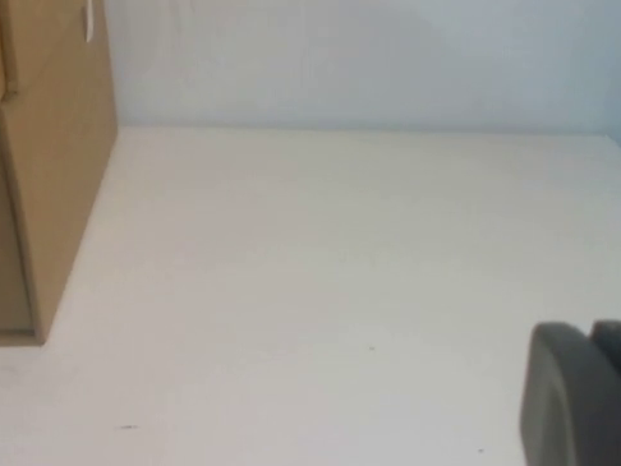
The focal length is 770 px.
If I'm looking through this camera, how far away is the box at (44, 132)? -> 438 millimeters
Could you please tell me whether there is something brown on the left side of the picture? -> Yes, there is a brown, cardboard-like object on the left side.
How far does the surface at (449, 101) lie from the point of view of this shot? -> 747 millimeters
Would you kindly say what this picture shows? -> The picture shows a mostly empty white surface with a brown, box-like object at the left edge and a dark grey object, likely part of the gripper, in the lower right corner.
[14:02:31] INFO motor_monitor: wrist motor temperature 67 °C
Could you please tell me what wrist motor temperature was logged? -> 67 °C
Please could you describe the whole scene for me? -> A plain white surface fills most of the view, with a few small dark marks on it and a pale bluish-grey wall or panel behind it. A brown, box-like object stands at the left edge. In the lower right corner there is a dark grey, rounded shape that is probably part of the gripper.
I'd like the distance from the camera to the surface at (536, 291). -> 498 millimeters
